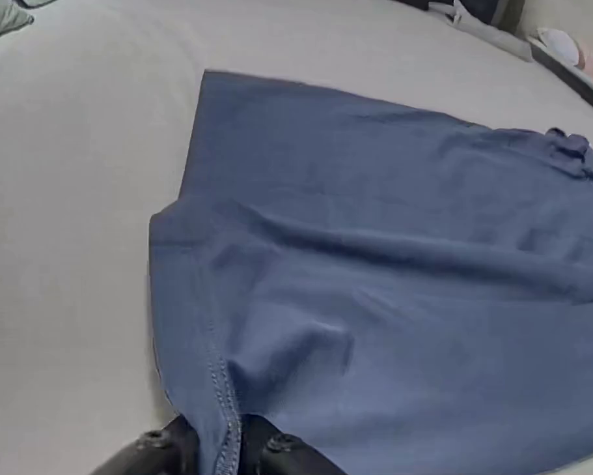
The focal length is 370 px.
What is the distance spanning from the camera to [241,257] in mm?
189

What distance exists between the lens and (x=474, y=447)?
0.497ft

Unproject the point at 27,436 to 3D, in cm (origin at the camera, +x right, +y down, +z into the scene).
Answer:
(-10.6, 8.1, 10.7)

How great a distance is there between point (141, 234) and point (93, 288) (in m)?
0.042

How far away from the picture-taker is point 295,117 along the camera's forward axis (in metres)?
0.296

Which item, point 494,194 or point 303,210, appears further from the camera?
point 494,194

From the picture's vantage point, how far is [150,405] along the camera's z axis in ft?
0.433

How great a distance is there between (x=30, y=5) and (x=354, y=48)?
0.641m

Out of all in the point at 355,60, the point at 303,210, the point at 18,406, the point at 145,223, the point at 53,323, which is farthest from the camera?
the point at 355,60

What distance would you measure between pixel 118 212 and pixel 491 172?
30.9 centimetres

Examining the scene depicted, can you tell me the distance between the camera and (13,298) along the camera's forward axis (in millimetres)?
144

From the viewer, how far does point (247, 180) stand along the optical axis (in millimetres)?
232

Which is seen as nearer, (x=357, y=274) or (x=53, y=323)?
(x=53, y=323)

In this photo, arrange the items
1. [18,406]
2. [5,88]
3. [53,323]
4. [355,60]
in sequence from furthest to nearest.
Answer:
[355,60], [5,88], [53,323], [18,406]

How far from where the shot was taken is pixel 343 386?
15.9 cm

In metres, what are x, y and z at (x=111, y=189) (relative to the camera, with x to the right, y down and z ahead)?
(-0.112, -0.031, 0.207)

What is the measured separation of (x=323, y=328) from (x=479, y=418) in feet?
0.316

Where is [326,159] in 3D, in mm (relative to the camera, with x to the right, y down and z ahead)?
(23, -56, 266)

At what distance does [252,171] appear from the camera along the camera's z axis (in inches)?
9.41

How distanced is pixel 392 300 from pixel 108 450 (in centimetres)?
15.5

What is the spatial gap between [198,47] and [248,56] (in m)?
0.061

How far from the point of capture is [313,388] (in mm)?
154

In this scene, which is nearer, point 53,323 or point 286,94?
point 53,323
